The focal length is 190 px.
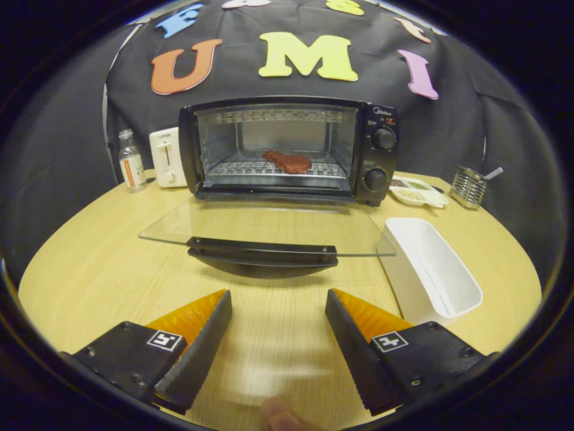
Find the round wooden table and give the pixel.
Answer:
[91,281]

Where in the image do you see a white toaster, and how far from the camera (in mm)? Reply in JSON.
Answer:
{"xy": [166, 157], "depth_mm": 350}

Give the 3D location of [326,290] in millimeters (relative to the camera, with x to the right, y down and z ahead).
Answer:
(40, 85, 174)

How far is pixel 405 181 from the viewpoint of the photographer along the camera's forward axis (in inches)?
17.15

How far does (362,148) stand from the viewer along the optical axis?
259mm

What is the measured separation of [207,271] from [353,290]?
0.16m

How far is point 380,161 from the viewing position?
10.44 inches

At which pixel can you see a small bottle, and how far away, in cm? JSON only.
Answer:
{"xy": [131, 160], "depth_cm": 35.2}

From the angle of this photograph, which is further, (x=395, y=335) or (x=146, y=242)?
(x=146, y=242)

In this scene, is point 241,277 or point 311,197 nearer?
point 241,277

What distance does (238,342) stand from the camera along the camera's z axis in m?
0.12

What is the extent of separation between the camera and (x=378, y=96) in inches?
20.04

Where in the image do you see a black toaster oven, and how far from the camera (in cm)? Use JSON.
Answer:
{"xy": [378, 152], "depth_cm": 25.7}

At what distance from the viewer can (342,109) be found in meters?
0.25

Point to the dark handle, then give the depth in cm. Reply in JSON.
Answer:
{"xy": [262, 250], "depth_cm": 15.2}

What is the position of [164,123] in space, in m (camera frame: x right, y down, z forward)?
(-0.469, -0.415, 0.546)

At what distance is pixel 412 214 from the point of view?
313 millimetres

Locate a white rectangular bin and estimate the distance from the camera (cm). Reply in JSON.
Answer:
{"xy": [432, 272], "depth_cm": 17.0}

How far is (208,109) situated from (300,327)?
345mm

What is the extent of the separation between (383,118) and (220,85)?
594 millimetres

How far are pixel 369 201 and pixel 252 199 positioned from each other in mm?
206

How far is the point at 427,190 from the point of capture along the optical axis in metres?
0.38

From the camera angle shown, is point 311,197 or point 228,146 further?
point 228,146
